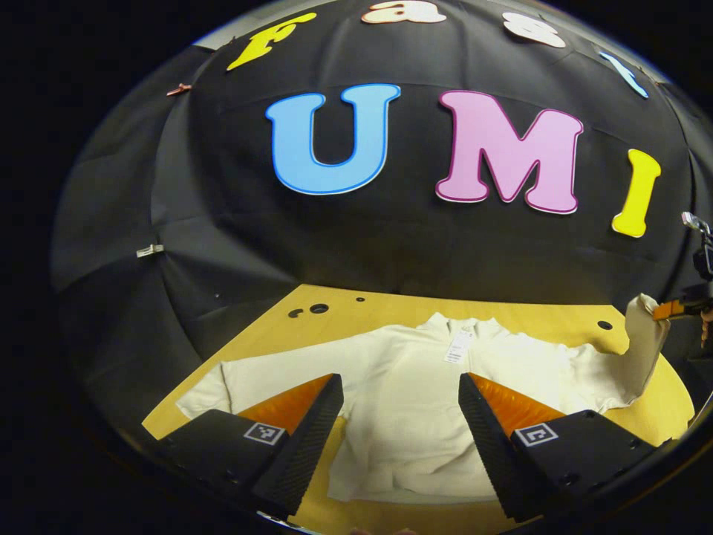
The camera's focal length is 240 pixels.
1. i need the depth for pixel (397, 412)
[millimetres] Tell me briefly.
About 300 mm.
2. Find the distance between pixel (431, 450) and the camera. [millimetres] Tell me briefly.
Pixel (431, 450) sits about 220 mm away.
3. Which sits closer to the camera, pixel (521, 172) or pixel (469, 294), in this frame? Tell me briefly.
The closer one is pixel (521, 172).
